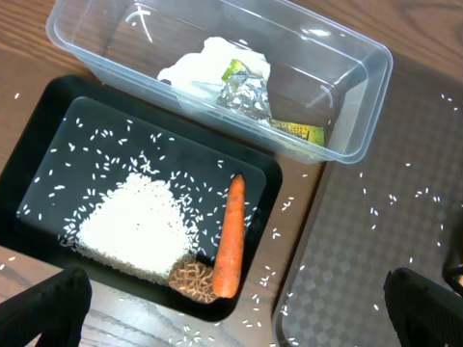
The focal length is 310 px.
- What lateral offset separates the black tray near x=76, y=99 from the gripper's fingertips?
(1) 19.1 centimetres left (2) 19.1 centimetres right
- 1
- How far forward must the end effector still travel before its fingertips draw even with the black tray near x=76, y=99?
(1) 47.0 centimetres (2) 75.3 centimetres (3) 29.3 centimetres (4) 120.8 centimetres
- 3
